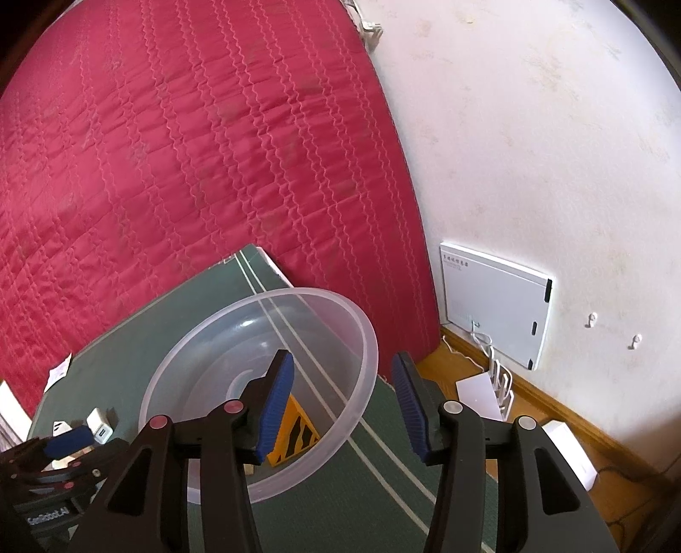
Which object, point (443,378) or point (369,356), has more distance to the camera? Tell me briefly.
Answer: Point (443,378) lies farther out.
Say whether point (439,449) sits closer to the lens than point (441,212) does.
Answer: yes
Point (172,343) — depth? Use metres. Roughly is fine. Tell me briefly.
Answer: 0.32 m or so.
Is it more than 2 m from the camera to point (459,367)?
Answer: no
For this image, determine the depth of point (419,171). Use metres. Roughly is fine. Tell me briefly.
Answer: I'd say 0.72 m.
